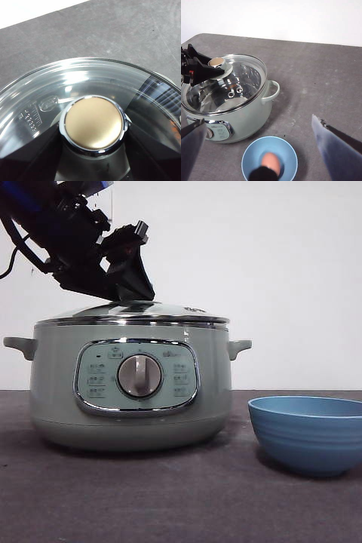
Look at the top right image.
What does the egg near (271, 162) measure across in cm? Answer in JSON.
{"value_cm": 3.0}
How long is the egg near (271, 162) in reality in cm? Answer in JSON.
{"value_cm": 4.3}
